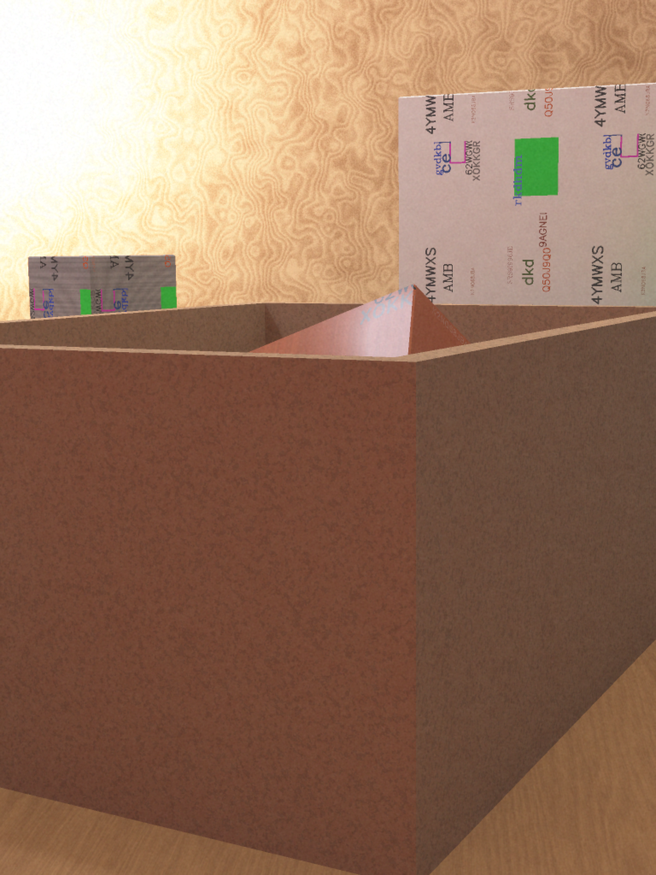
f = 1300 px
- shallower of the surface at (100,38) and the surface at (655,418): the surface at (655,418)
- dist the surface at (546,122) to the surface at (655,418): 282 mm
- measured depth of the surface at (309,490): 419 mm
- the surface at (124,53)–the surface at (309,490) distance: 988 mm
